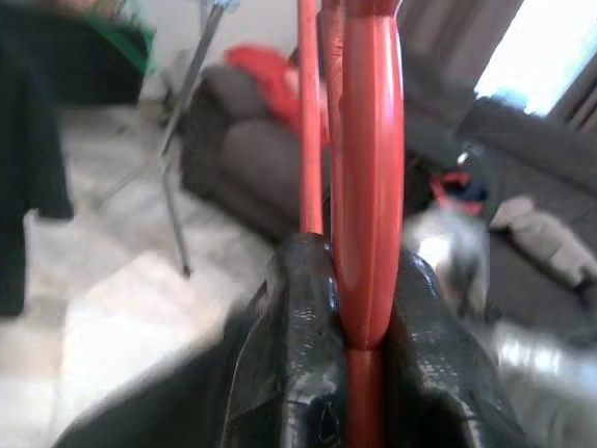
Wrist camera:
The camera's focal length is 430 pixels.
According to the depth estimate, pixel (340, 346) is 6 cm from the camera.
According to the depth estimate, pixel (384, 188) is 6 cm from the camera.
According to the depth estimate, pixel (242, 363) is 6 cm from the camera.
